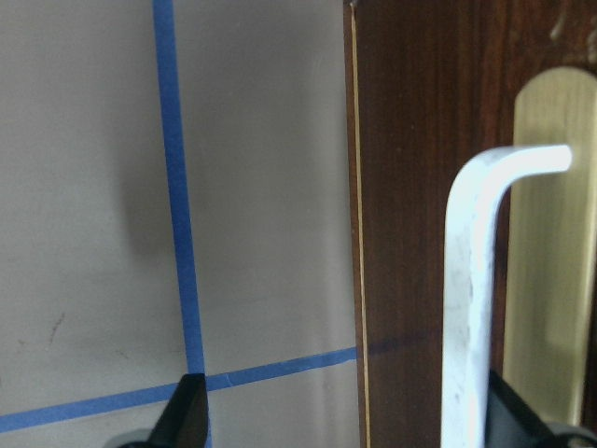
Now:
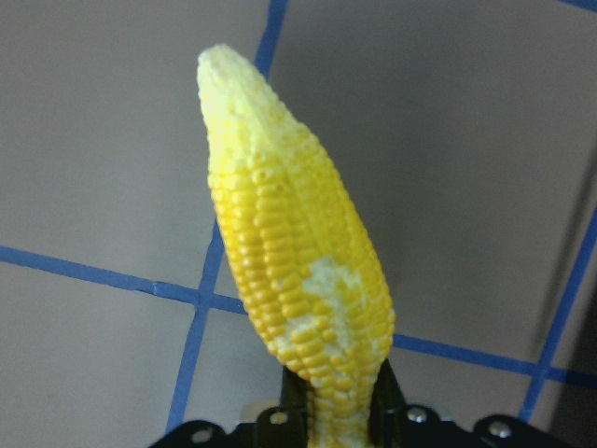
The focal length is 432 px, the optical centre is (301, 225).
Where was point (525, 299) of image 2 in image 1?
[119, 312]
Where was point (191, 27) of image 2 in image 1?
out of view
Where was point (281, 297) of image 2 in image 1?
out of view
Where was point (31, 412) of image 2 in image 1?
out of view
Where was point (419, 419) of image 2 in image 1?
on the gripper
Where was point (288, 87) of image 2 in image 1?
out of view
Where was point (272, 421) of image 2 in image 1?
on the gripper
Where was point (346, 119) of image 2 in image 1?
out of view
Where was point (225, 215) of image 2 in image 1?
out of view
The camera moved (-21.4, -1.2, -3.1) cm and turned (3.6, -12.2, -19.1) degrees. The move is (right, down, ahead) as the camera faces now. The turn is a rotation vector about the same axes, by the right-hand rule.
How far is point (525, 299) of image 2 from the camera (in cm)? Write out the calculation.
In image 1: (119, 312)
Lens distortion: small
With the camera's turn undone = (119, 312) rotated by (-3.6, 12.2, 19.1) degrees = (196, 287)
Shift in x = 196 − 525 = -329 px
Pixels from centre = 196 − 301 = -105 px
Depth = (focal length × move right − pixels from centre × move ahead) / shift = (432 × (-21.4) − (-105) × (-3.1)) / (-329) = (-9244.8 − 325.5) / (-329) = -9570.3 / (-329) = 29.1 cm
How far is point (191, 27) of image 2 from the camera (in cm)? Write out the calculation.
In image 1: out of view, so can't triangulate
Estimated depth ≈ 25.0 cm
